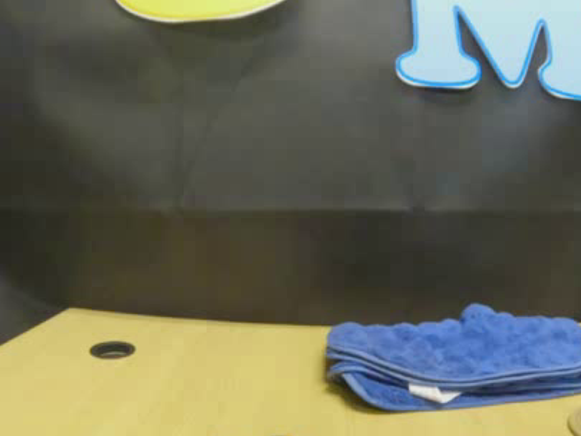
camera depth of point (545,214) = 61.4cm.
distance camera to point (309,250) = 63.3cm.
point-to-point distance point (423,227)–point (478,59) = 29.3cm.
point (69,112) z distance from camera = 60.3cm.
